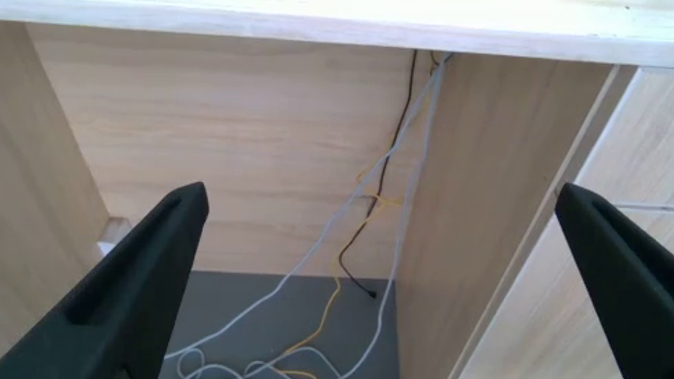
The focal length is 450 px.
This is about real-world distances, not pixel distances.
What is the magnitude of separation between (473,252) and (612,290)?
1.687ft

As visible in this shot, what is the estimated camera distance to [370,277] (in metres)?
1.30

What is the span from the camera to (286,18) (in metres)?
0.28

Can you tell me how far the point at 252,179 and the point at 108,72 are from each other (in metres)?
0.36

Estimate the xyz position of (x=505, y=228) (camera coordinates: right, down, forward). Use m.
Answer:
(0.183, 0.042, 0.492)

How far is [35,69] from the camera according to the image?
894 mm

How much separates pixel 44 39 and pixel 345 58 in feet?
1.80

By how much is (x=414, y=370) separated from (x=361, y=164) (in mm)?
453

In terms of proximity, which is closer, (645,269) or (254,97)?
(645,269)

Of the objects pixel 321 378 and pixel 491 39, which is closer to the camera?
pixel 491 39

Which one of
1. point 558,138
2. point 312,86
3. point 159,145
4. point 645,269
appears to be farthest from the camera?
point 159,145

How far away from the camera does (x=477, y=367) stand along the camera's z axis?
1.986 ft

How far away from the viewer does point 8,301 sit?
83.8cm

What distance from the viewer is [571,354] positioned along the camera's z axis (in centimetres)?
56.6

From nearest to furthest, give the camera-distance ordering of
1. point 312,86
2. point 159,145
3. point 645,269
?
point 645,269
point 312,86
point 159,145

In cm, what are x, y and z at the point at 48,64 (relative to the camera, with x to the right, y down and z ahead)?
(-54.5, -23.7, 91.1)

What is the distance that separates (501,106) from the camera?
21.31 inches

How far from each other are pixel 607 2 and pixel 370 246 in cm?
92.4

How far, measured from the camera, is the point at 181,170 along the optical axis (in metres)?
1.07

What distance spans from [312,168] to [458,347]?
1.779 feet

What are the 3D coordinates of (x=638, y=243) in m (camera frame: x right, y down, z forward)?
(0.068, 0.012, 0.101)

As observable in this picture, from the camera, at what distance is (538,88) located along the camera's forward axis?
1.437 feet

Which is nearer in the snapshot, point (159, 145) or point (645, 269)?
point (645, 269)
